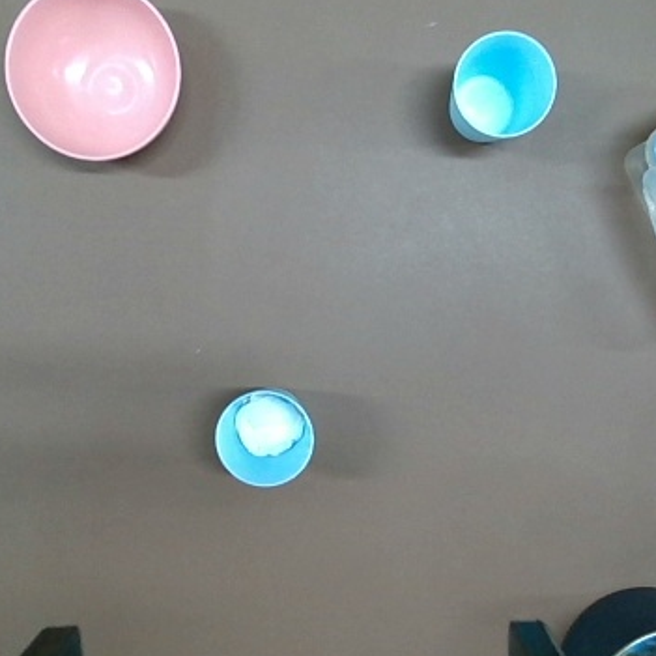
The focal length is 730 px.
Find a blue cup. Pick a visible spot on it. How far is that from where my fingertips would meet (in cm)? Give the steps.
Where the fingertips would meet: at (298, 632), depth ≈ 16.4 cm
Blue cup: at (505, 75), depth ≈ 59.7 cm
Ahead = object depth - fingertip depth = 59.7 - 16.4 = 43.3 cm
Right of the fingertips ≈ 14.3 cm
Down from the fingertips ≈ -30.3 cm
Straight-line distance = √(ahead² + right² + down²) = √(43.3² + 14.3² + (-30.3)²) = 54.7 cm
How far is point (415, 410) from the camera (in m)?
0.649
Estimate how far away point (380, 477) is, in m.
0.658
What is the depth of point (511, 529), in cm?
66.8
